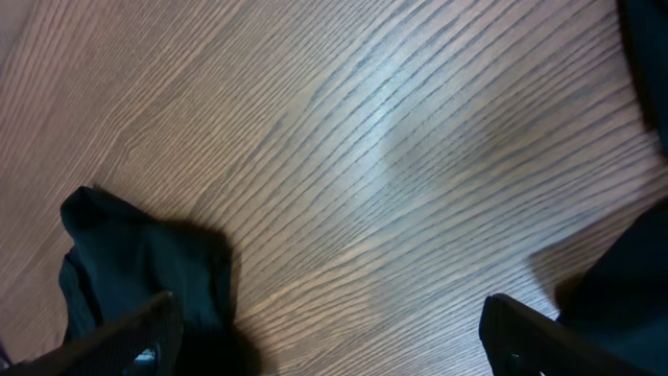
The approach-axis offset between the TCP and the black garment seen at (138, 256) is 21.4 centimetres.
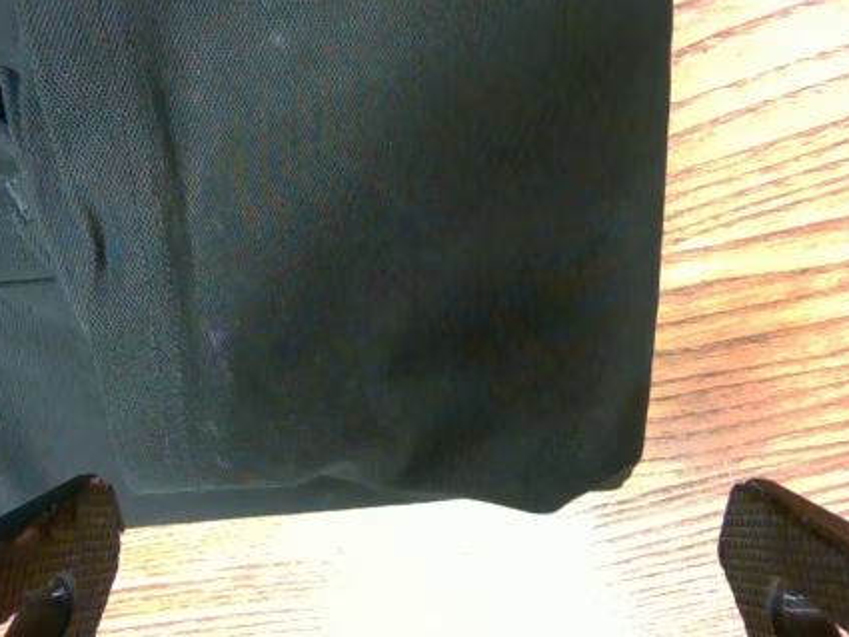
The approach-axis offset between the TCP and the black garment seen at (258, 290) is 6.9 centimetres.
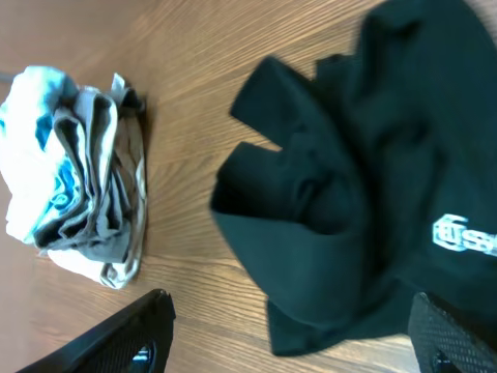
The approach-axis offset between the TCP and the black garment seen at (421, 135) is 12.7 centimetres.
